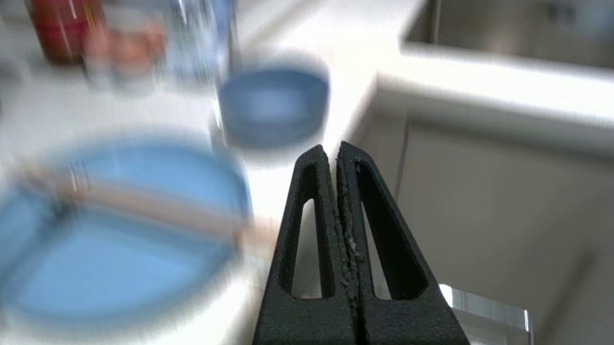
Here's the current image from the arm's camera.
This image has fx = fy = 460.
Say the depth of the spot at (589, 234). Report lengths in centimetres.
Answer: About 63.3 cm
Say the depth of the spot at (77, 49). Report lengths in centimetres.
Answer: About 55.9 cm
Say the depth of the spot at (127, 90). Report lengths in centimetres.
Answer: About 53.7 cm
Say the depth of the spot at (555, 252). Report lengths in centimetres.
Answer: About 66.7 cm
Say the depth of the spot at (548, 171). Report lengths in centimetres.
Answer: About 59.3 cm
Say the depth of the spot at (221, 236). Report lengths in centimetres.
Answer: About 31.3 cm
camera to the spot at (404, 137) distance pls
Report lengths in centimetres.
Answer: About 62.4 cm
